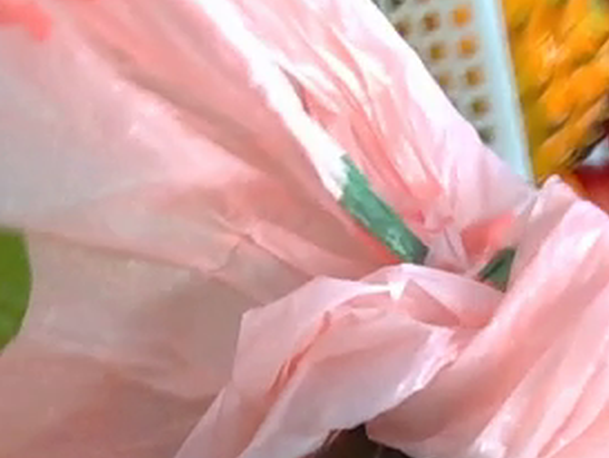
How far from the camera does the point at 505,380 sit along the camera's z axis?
3.78 inches

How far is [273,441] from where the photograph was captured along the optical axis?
3.78 inches

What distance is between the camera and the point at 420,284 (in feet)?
0.341

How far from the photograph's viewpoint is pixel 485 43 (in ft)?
0.924

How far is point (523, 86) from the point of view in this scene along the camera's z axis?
0.323 meters

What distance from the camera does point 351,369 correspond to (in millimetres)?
98
